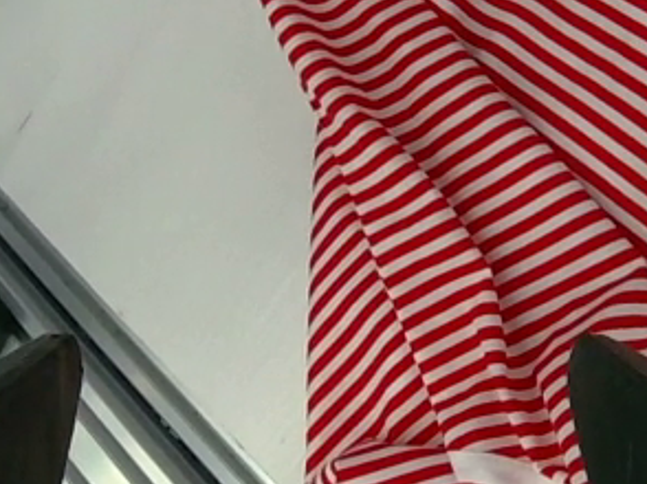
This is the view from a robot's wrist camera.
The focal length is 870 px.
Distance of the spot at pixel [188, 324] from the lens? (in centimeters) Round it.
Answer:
Around 44 centimeters.
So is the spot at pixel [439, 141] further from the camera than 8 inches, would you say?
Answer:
yes
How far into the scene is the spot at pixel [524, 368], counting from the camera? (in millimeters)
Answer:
The depth is 340 millimeters.
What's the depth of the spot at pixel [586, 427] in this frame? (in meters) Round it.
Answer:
The camera is 0.14 meters from the spot at pixel [586, 427].
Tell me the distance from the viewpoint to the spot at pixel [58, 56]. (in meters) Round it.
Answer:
Close to 0.52 meters.
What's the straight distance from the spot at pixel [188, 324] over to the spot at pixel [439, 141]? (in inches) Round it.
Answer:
Roughly 7 inches in a straight line.
